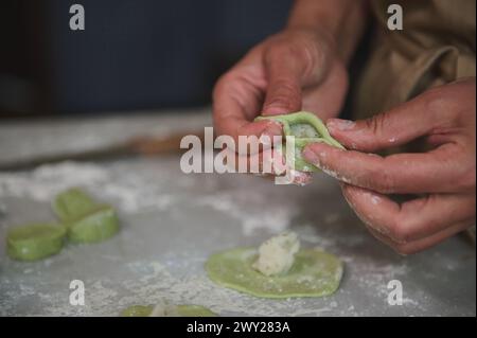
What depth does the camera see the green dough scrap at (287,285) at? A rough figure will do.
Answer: That's 0.64 m.
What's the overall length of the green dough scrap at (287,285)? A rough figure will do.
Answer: 0.09 m, roughly.
